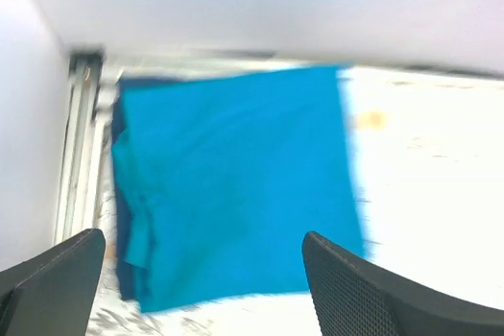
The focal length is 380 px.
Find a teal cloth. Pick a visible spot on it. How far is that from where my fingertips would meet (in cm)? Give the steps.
Where the fingertips would meet: at (200, 238), depth ~ 14.9 cm
Teal cloth: at (233, 165), depth ~ 33.5 cm
Forward = object depth - fingertip depth = 33.5 - 14.9 = 18.6 cm
Right of the fingertips ~ 2.8 cm
Down from the fingertips ~ -4.2 cm
Total distance = sqrt(forward**2 + right**2 + down**2) = sqrt(18.6**2 + 2.8**2 + (-4.2)**2) = 19.3 cm
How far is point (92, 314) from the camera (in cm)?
35.0
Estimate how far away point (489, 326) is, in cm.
5.3
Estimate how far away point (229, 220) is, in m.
0.324
